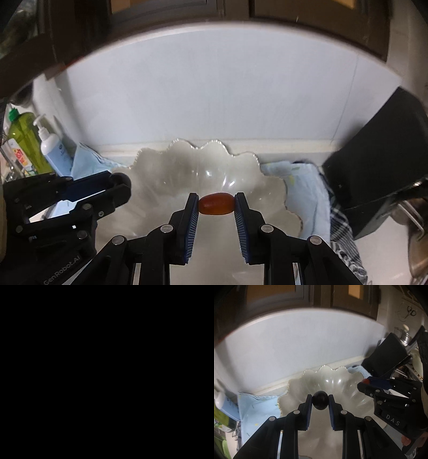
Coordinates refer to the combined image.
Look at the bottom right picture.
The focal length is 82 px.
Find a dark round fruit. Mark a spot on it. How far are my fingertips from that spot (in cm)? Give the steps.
Where the fingertips would meet: at (319, 397), depth ≈ 13.1 cm
Dark round fruit: at (320, 401), depth ≈ 11.1 cm
Forward = object depth - fingertip depth = 11.1 - 13.1 = -2.0 cm
Right of the fingertips ≈ 0.1 cm
Down from the fingertips ≈ 0.1 cm
Straight-line distance = √(forward² + right² + down²) = √((-2.0)² + 0.1² + 0.1²) = 2.0 cm
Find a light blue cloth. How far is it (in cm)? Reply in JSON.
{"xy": [258, 405], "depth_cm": 20.5}
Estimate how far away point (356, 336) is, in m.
0.268
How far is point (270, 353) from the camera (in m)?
0.171
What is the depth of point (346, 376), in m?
0.265
